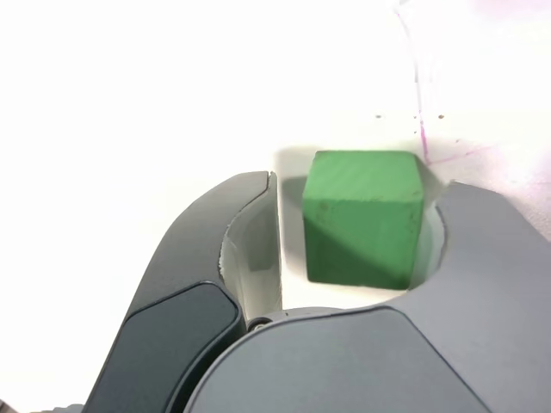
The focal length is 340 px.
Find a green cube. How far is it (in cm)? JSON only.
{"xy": [364, 215], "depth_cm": 11.3}
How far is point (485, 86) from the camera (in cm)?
11.7
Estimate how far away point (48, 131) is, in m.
0.179
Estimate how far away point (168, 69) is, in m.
0.143
